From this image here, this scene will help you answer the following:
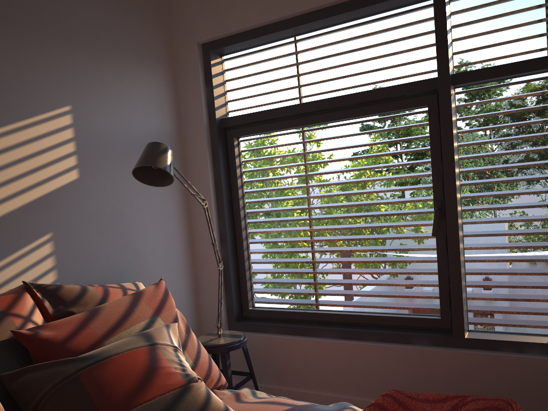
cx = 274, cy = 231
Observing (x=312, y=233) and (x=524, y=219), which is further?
(x=312, y=233)

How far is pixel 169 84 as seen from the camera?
3.13m

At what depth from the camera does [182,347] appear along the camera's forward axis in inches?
79.1

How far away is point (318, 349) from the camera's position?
2896 mm

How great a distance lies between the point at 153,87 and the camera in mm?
3000

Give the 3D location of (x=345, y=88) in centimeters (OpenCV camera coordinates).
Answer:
(43, -85, 282)

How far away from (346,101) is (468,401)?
180 cm

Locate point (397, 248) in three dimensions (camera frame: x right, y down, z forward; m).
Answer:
(0.72, 0.10, 2.77)

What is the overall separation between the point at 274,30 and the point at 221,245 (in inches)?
55.5

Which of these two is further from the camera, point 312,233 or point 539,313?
point 312,233

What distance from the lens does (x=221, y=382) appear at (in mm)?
2090

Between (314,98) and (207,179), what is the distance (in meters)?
0.87

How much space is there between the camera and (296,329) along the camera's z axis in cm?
301

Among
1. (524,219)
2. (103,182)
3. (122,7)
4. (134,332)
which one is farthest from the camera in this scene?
(122,7)

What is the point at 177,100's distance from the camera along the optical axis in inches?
126

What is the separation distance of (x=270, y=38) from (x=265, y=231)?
1235 mm

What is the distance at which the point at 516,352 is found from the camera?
240cm

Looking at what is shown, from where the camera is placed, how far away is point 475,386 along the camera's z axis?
2.47 metres

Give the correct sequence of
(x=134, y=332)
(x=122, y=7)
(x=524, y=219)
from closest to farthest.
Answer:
(x=134, y=332) < (x=524, y=219) < (x=122, y=7)

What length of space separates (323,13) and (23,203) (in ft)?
6.22

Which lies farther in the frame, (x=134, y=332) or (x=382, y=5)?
(x=382, y=5)

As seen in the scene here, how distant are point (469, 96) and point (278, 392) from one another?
2.09 metres

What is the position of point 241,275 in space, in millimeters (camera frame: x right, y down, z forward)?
(-224, 302, 3271)
